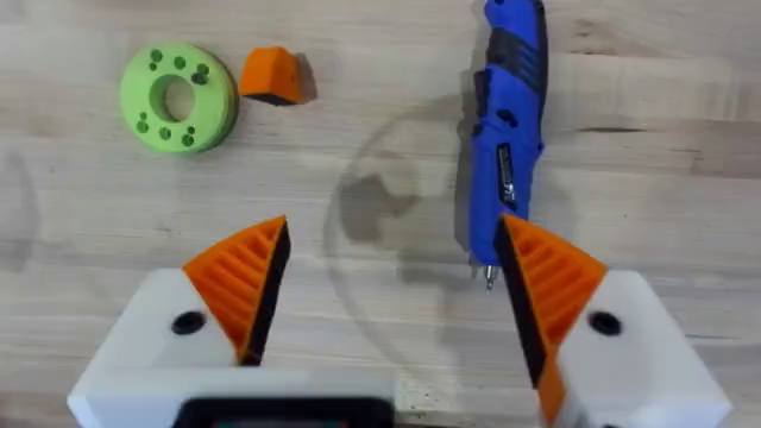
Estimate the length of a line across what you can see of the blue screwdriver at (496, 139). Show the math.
Real size ~ 5.2 cm
Edges: (471, 138), (541, 142)
Size in pixels = sqrt((541 - 471)**2 + (142 - 138)**2) = 70 px
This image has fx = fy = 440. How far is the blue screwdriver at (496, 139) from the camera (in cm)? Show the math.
Depth = focal length * real size / size in pixels = 440 * 5.2 / 70 = 32.7 cm
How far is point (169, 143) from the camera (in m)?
0.353
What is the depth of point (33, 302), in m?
0.402
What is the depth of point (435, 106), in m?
0.359
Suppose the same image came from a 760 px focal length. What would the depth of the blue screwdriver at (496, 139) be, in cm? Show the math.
Depth = focal length * real size / size in pixels = 760 * 5.2 / 70 = 56.5 cm
